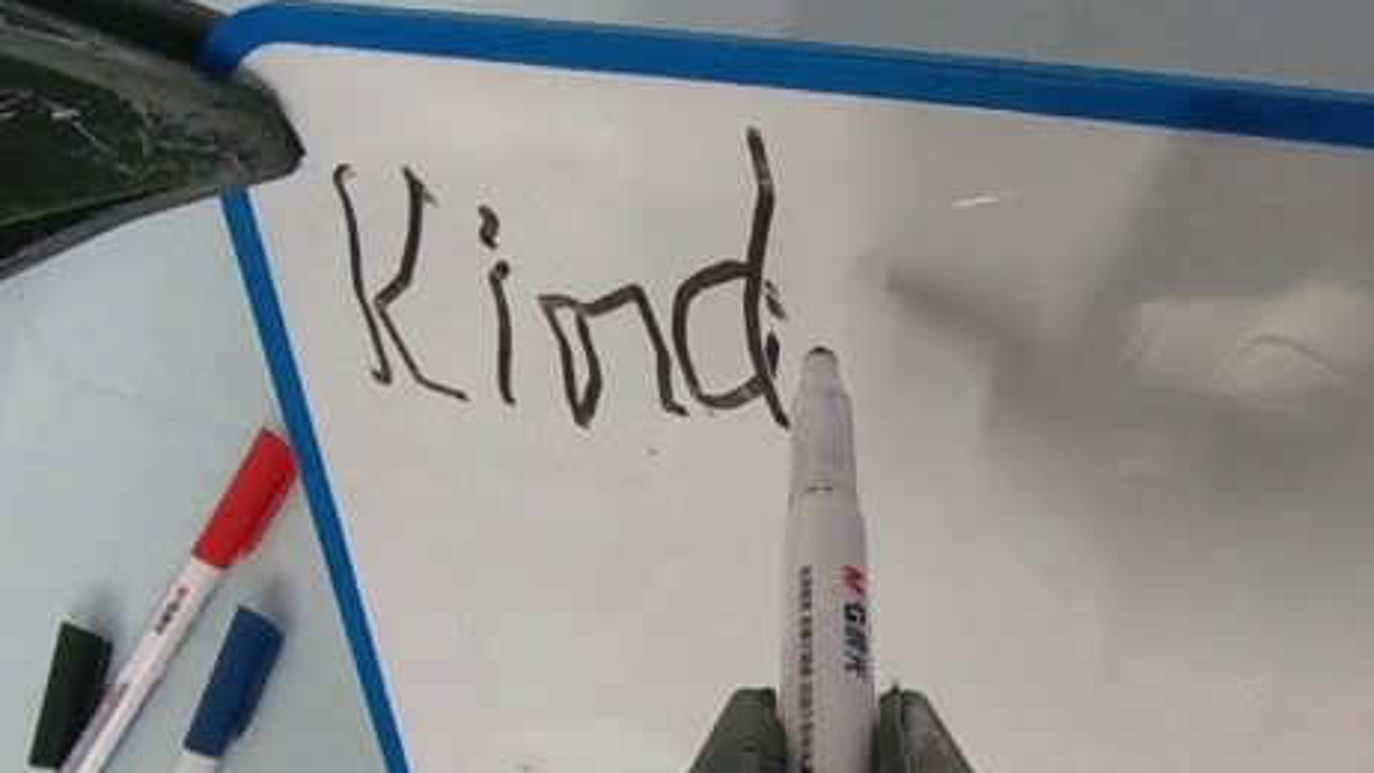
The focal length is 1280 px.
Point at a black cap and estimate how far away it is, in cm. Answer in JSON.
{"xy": [75, 682], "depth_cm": 37.0}
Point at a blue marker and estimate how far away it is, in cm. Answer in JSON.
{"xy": [251, 652], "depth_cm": 36.3}
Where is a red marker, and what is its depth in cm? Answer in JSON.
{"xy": [260, 489], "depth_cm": 37.2}
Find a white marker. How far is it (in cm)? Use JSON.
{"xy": [828, 676], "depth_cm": 13.3}
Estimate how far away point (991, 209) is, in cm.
18.1
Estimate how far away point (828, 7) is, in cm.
37.9
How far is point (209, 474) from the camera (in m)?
0.38
